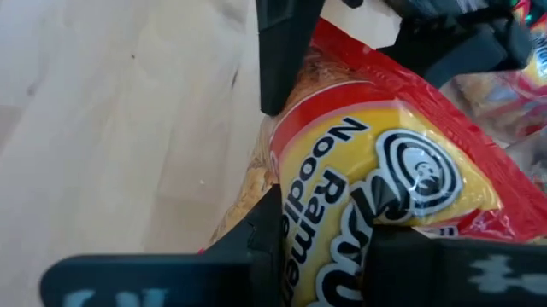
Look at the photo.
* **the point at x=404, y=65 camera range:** 6 inches
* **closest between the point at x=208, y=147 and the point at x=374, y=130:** the point at x=374, y=130
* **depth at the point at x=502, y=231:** 3 inches
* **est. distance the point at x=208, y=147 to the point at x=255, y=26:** 7 inches
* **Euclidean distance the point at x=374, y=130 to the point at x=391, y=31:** 17 inches
